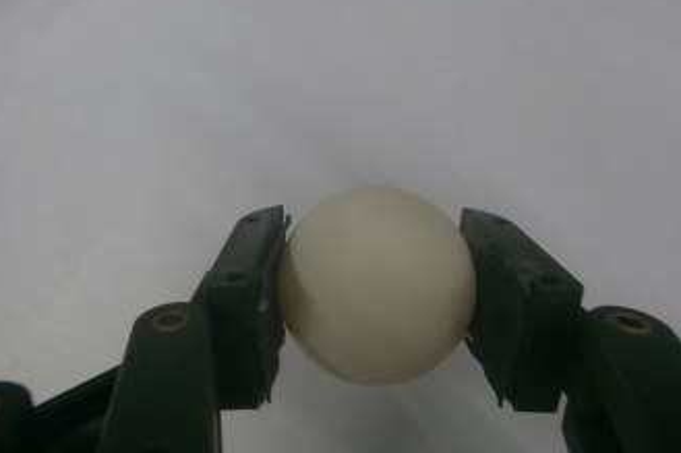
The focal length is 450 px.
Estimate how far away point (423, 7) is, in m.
0.21
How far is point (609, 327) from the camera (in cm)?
6.5
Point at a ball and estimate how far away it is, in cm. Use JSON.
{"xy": [377, 278], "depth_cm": 7.8}
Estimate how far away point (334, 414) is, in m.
0.14
